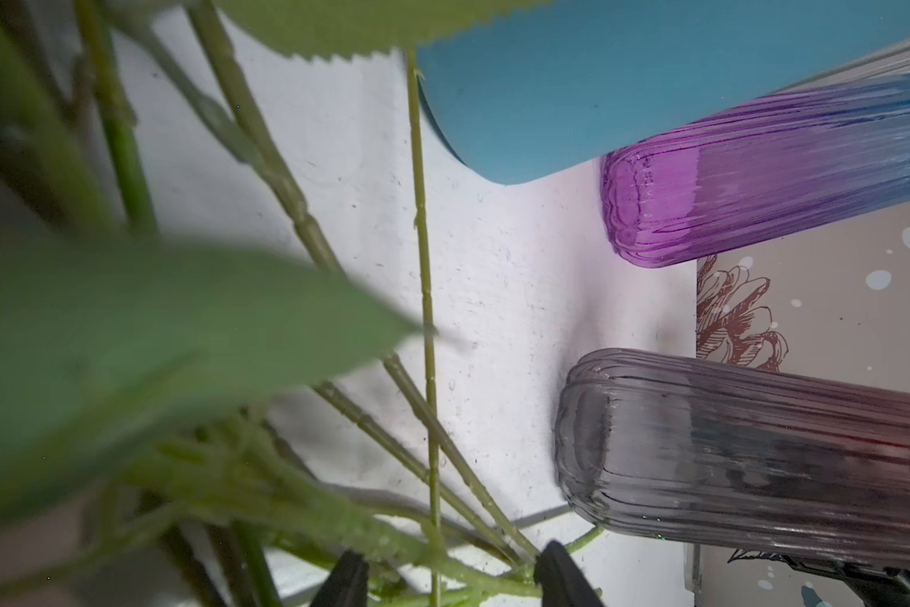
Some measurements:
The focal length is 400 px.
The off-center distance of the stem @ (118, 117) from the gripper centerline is 7 centimeters to the left.
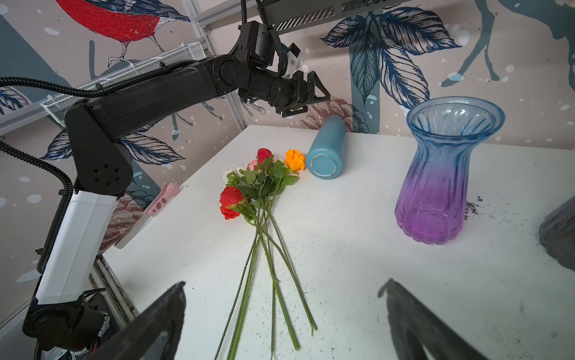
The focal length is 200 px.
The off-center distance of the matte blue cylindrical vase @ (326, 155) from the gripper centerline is 11 centimeters to the right.
